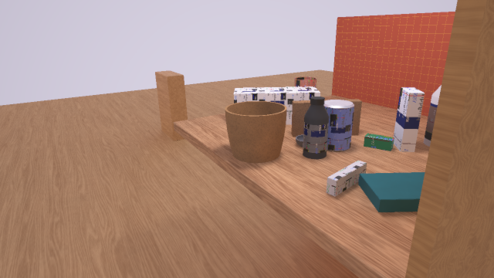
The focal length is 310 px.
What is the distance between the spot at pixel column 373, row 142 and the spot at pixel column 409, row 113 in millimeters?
103
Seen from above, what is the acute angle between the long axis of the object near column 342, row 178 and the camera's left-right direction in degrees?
43
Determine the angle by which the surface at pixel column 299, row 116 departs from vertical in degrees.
0
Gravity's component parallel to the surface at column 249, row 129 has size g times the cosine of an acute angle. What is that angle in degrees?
4
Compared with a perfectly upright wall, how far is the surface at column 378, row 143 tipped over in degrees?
0
